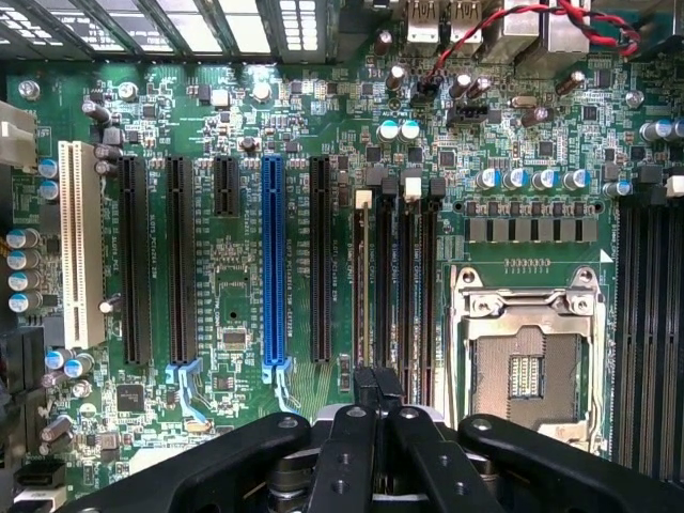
real distance the spot at pixel (515, 310) to the spot at pixel (234, 263)	13.0 cm
3D dist the spot at pixel (406, 289) to the spot at pixel (631, 327)	10.8 cm
the spot at pixel (631, 327) depth value	19.5 cm
the spot at pixel (491, 164) to the spot at pixel (227, 171) straight line	11.8 cm
